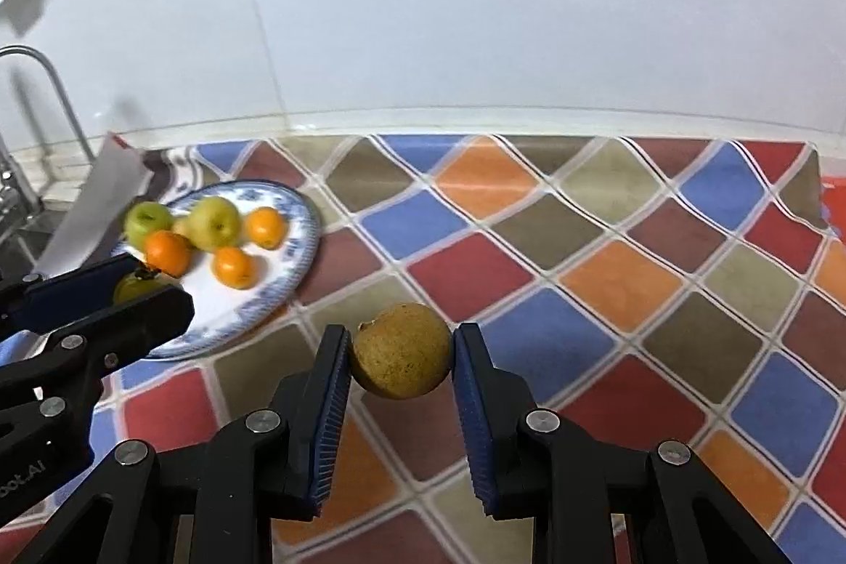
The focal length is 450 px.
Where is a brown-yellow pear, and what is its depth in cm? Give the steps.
Pixel: (402, 350)
Edge pixels: (397, 303), (405, 400)
Span in pixels = √((405 - 397)² + (400 - 303)²) = 97 px
Real span ≈ 2.5 cm
Depth = focal length · real span / span in pixels = 450 · 2.5 / 97 = 11.6 cm
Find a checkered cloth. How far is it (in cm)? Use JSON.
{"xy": [613, 262], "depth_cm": 29.5}
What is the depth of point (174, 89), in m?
0.448
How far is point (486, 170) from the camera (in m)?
0.374
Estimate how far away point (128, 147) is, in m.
0.461
